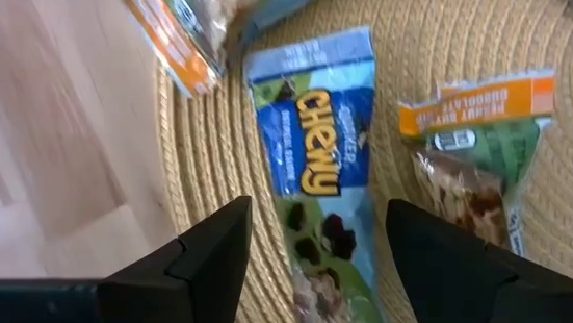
distance from camera to the mat seen at (x=430, y=51), in cm? approx. 11cm
distance from camera to the blue Chewy bar seen at (x=309, y=145), in cm? approx. 10cm
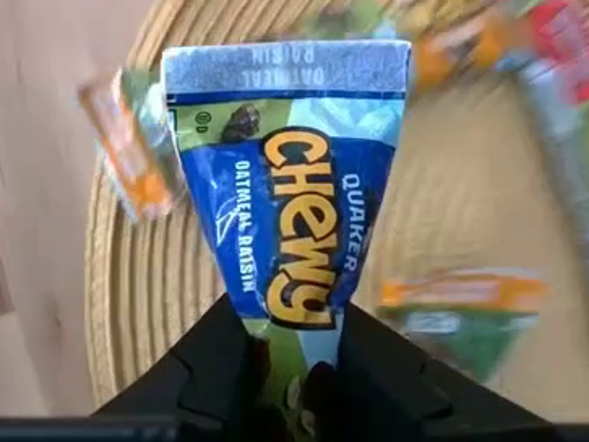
distance from camera to the blue bar seen at (x=286, y=195), in cm? approx. 9cm
distance from camera to the spot at pixel (x=395, y=186), in cm? approx. 17cm
